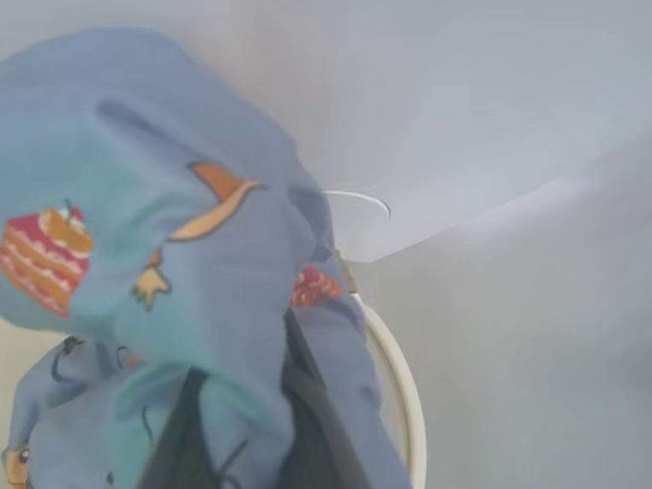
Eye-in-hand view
| the spot at pixel (288, 31) vs the spot at pixel (531, 417) closest | spot at pixel (288, 31) |
| the spot at pixel (388, 275) depth from viewpoint (centimeters) | 42.6 |
| the spot at pixel (487, 172) depth value (centimeters) | 27.8 |
| the spot at pixel (480, 13) camera range (centimeters) | 15.6 |
| the spot at pixel (448, 43) → the spot at pixel (388, 275) length (centimeters) | 28.0 |
| camera proximity the spot at pixel (448, 43) vs the spot at pixel (399, 98) | spot at pixel (448, 43) |
